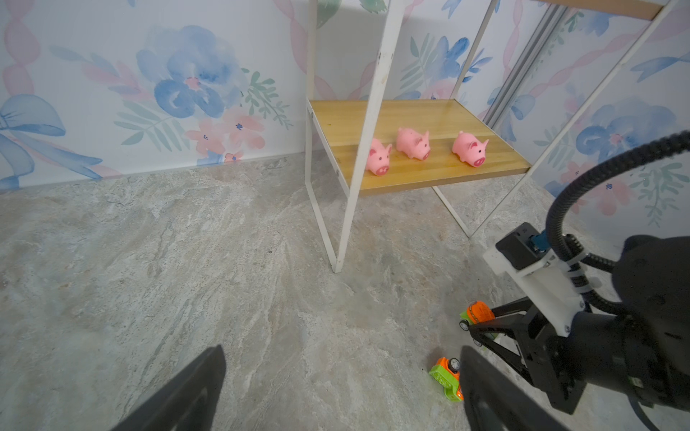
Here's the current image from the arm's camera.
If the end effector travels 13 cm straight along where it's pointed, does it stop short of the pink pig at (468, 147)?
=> Yes
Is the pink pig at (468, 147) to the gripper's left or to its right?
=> right
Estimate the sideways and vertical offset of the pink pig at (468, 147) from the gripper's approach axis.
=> 17.3 cm right / 2.6 cm up
